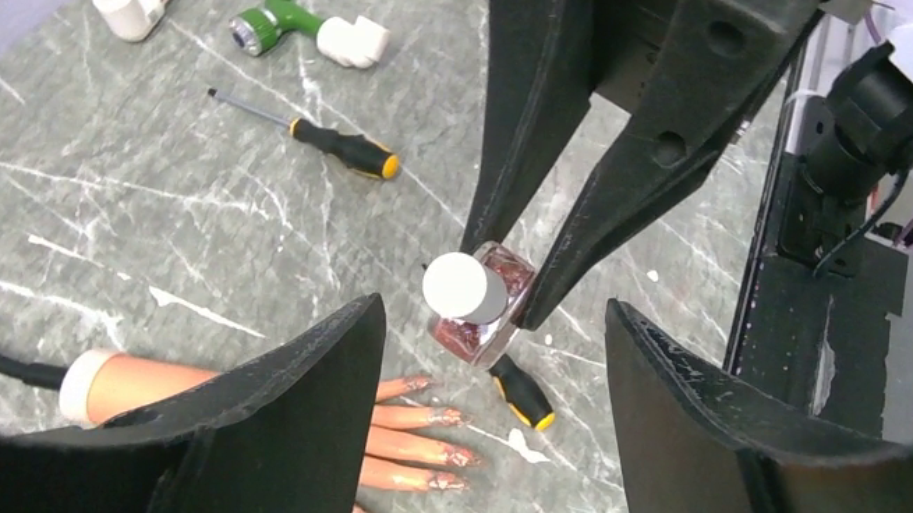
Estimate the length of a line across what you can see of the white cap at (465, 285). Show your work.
Real size ≈ 1.5 cm
Edge pixels: (459, 319), (471, 257)
Apparent size = sqrt((471 - 459)^2 + (319 - 257)^2) = 63 px
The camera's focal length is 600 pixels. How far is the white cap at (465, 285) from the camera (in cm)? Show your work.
Distance = focal length * real size / apparent size = 600 * 1.5 / 63 = 14.3 cm
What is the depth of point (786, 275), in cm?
51.0
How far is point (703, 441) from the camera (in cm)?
7.0
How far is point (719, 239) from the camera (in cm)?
52.6
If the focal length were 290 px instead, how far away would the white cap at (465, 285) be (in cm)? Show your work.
Distance = focal length * real size / apparent size = 290 * 1.5 / 63 = 6.9 cm
